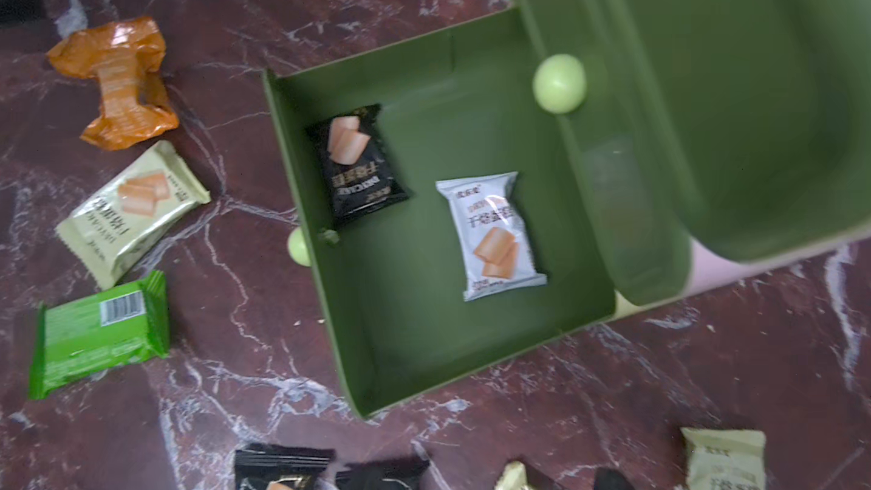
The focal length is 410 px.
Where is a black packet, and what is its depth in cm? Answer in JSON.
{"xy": [365, 188], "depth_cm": 27.5}
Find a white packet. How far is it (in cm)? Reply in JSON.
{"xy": [491, 225], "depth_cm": 27.0}
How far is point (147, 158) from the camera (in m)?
0.269
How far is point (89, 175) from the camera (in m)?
0.284
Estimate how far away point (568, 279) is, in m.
0.280
